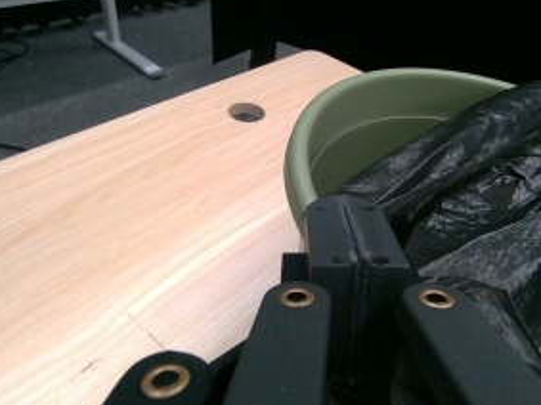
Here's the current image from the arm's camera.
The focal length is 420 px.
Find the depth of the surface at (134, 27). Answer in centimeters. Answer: 223.6
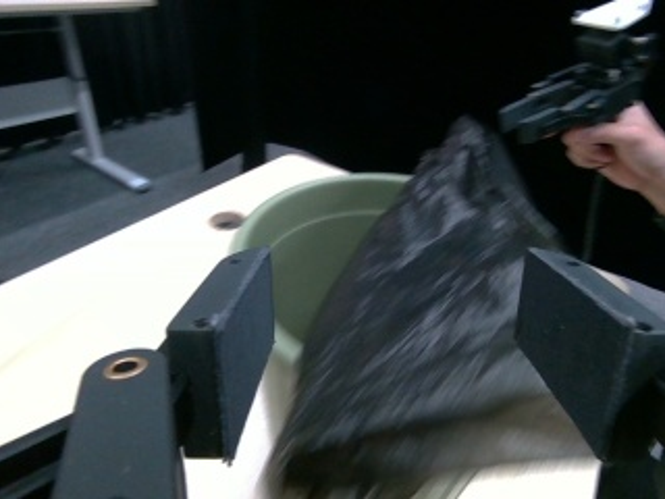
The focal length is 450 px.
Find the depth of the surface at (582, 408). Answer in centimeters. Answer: 7.6
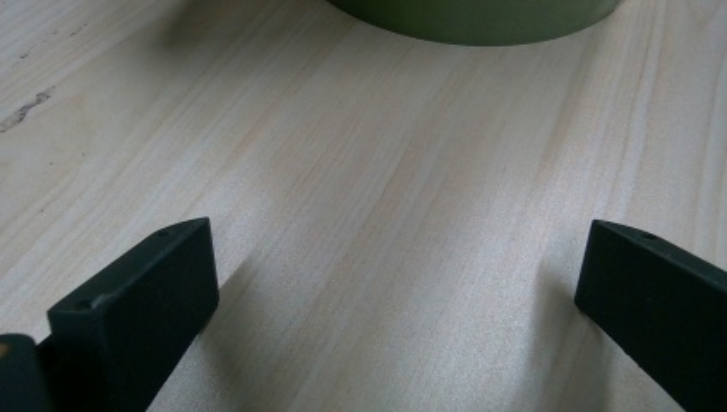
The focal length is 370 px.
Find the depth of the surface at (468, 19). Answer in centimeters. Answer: 12.9
